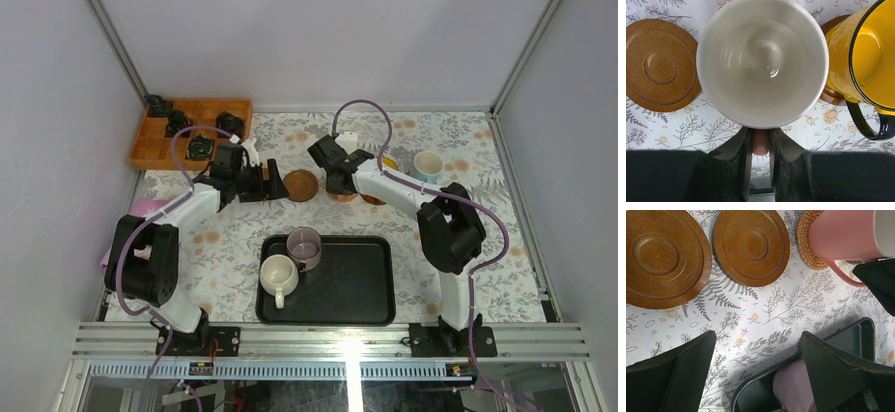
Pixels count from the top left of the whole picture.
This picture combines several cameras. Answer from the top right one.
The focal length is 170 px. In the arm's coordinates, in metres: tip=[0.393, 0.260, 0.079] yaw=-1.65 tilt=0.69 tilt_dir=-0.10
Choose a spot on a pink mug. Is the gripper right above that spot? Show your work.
Pink mug: at (760, 63)
Spot straight below the gripper: (761, 123)
Offset right in the image: about 0.000 m
Offset up in the image: about 0.053 m
Image right, in the arm's axes = (cos(yaw), sin(yaw)) = (cos(-1.65), sin(-1.65)) = (-0.079, -0.997)
Image up, in the arm's axes = (-sin(yaw), cos(yaw)) = (0.997, -0.079)
Move = offset right * image right + offset up * image up = 0.000 * (-0.079, -0.997) + 0.053 * (0.997, -0.079) = (0.053, -0.004) m
Goal = tip + move = (0.393, 0.260) + (0.053, -0.004) = (0.446, 0.256) m
Length of the move = sqrt(0.053^2 + (-0.004)^2) = 0.053 m
Lined up (within 0.02 m)? 0.053 >= 0.02, so no
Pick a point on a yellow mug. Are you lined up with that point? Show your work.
Yellow mug: at (865, 51)
Spot straight below the gripper: (761, 123)
Offset right in the image: about 0.125 m
Offset up in the image: about 0.070 m
Image right, in the arm's axes = (cos(yaw), sin(yaw)) = (cos(-1.65), sin(-1.65)) = (-0.079, -0.997)
Image up, in the arm's axes = (-sin(yaw), cos(yaw)) = (0.997, -0.079)
Move = offset right * image right + offset up * image up = 0.125 * (-0.079, -0.997) + 0.070 * (0.997, -0.079) = (0.060, -0.130) m
Goal = tip + move = (0.393, 0.260) + (0.060, -0.130) = (0.453, 0.130) m
Length of the move = sqrt(0.060^2 + (-0.130)^2) = 0.143 m
Lined up (within 0.02 m)? 0.143 >= 0.02, so no
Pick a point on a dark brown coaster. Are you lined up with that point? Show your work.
Dark brown coaster: at (833, 95)
Spot straight below the gripper: (761, 123)
Offset right in the image: about 0.093 m
Offset up in the image: about 0.016 m
Image right, in the arm's axes = (cos(yaw), sin(yaw)) = (cos(-1.65), sin(-1.65)) = (-0.079, -0.997)
Image up, in the arm's axes = (-sin(yaw), cos(yaw)) = (0.997, -0.079)
Move = offset right * image right + offset up * image up = 0.093 * (-0.079, -0.997) + 0.016 * (0.997, -0.079) = (0.009, -0.094) m
Goal = tip + move = (0.393, 0.260) + (0.009, -0.094) = (0.402, 0.166) m
Length of the move = sqrt(0.009^2 + (-0.094)^2) = 0.094 m
Lined up (within 0.02 m)? 0.094 >= 0.02, so no
